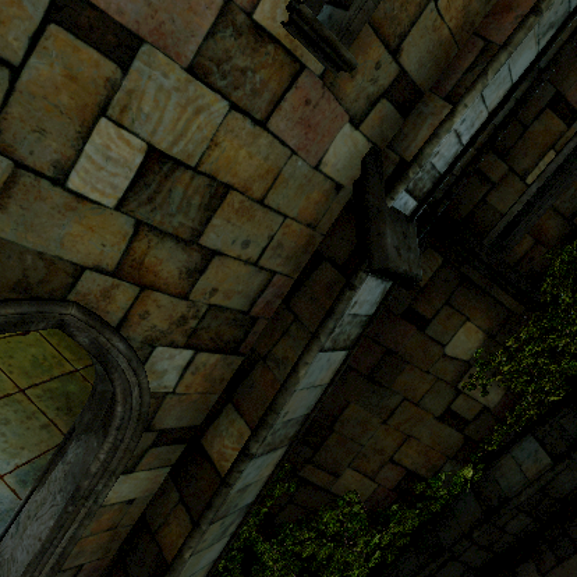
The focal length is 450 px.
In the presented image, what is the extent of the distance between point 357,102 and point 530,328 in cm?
395

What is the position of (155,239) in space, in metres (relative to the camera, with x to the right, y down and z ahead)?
(-0.85, -0.32, 2.90)

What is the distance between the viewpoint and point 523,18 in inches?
120

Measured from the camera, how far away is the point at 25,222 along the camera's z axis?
2558 mm

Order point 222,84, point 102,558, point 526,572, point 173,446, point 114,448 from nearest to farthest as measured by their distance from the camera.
point 222,84 → point 114,448 → point 173,446 → point 102,558 → point 526,572

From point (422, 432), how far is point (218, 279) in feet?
13.9

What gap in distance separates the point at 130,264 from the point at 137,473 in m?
2.24

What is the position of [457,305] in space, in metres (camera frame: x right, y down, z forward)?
(2.16, 0.22, 5.59)

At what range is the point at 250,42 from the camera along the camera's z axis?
252cm

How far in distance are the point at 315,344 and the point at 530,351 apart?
3641 mm

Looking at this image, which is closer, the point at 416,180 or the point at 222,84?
the point at 222,84

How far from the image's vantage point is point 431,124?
3341mm

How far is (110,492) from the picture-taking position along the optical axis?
13.4ft

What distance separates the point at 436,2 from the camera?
2.91 meters

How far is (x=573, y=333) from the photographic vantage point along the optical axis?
18.4 ft

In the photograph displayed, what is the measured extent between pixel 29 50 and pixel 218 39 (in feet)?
3.05

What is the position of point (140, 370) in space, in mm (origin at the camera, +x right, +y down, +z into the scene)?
(-1068, 588, 3284)

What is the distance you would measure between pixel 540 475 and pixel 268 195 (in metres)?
5.07

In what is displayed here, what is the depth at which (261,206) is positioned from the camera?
10.4 ft

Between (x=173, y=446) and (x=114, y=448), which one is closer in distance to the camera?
(x=114, y=448)

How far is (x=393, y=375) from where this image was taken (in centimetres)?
582

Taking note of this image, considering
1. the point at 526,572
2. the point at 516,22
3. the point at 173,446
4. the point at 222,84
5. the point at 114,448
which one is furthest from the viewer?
the point at 526,572
